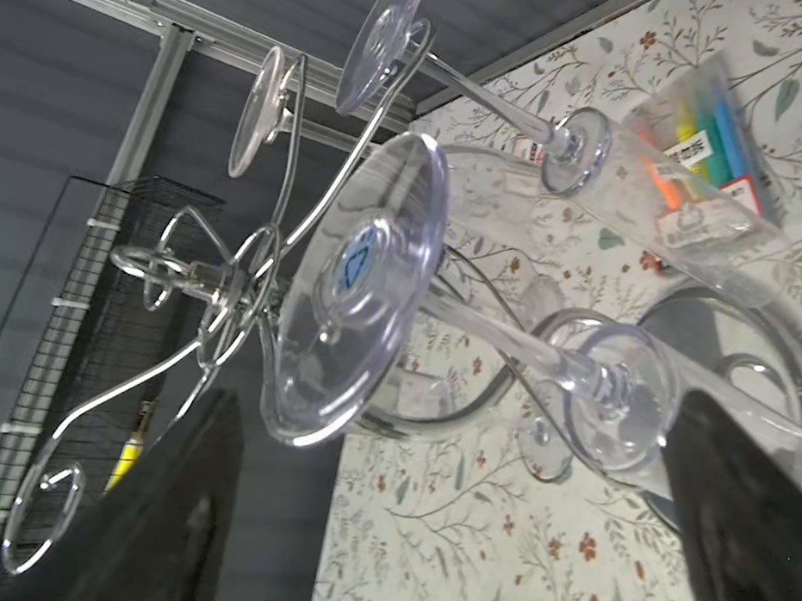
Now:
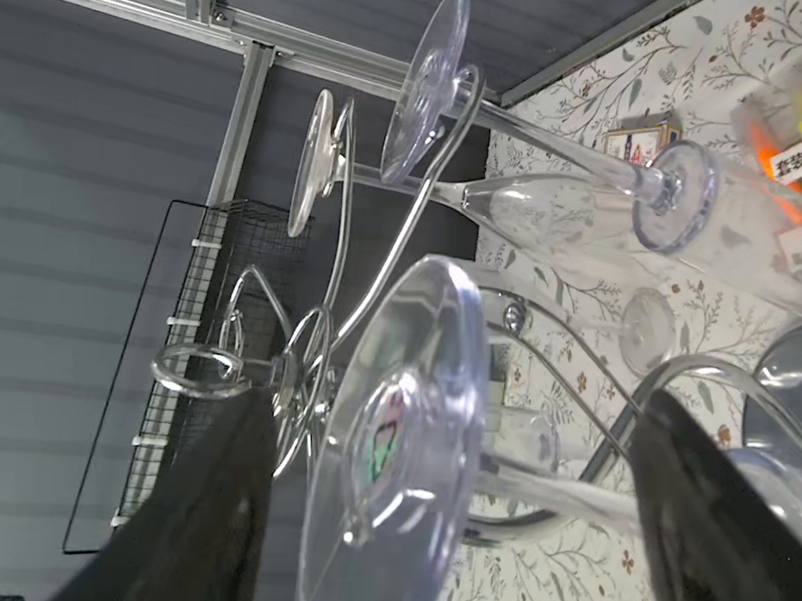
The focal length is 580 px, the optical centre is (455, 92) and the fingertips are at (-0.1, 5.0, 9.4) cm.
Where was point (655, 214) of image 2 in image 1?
[560, 166]
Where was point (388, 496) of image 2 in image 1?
[357, 298]
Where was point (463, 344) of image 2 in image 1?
[431, 202]
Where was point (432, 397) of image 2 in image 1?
[398, 239]
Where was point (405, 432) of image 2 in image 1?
[374, 257]
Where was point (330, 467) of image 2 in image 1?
[301, 298]
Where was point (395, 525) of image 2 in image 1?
[362, 319]
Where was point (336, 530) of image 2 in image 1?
[313, 336]
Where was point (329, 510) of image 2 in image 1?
[304, 326]
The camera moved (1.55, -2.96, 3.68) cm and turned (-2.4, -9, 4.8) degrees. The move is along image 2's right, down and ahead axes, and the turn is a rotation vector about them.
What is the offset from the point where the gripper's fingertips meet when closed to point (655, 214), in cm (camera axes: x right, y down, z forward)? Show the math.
Match in image 1: (560, 166)
Lens distortion: small
Corrected for the turn = (560, 166) rotated by (2.4, 9, -4.8) degrees = (662, 131)
Parallax in y = 131 - 214 = -83 px
Pixels from centre = 131 - 92 = 39 px
Depth = (focal length * move down - pixels from centre * move ahead) / parallax = (580 * (-2.96) - 39 * 3.68) / (-83) = (-1716.8 - 143.52) / (-83) = -1860.32 / (-83) = 22.4 cm
Right of the camera: about 7.8 cm
Down from the camera: about 4.4 cm
From the fingertips = (right, down, depth) - fingertips = (7.8, 4.4, 22.4) - (-0.1, 5.0, 9.4) = (7.9, -0.6, 13.0) cm
Would the fingertips close on that exact spot? no
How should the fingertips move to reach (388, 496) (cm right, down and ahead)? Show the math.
Match in image 1: (357, 298)
Lens distortion: small
Corrected for the turn = (357, 298) rotated by (2.4, 9, -4.8) degrees = (466, 272)
Parallax in y = 272 - 496 = -224 px
Pixels from centre = 272 - 92 = 180 px
Depth = (focal length * move down - pixels from centre * move ahead) / parallax = (580 * (-2.96) - 180 * 3.68) / (-224) = (-1716.8 - 662.4) / (-224) = -2379.2 / (-224) = 10.6 cm
Right of the camera: about -1.2 cm
Down from the camera: about 6.9 cm
From the fingertips = (right, down, depth) - fingertips = (-1.2, 6.9, 10.6) - (-0.1, 5.0, 9.4) = (-1.1, 1.9, 1.2) cm
Would the fingertips close on that exact spot? no
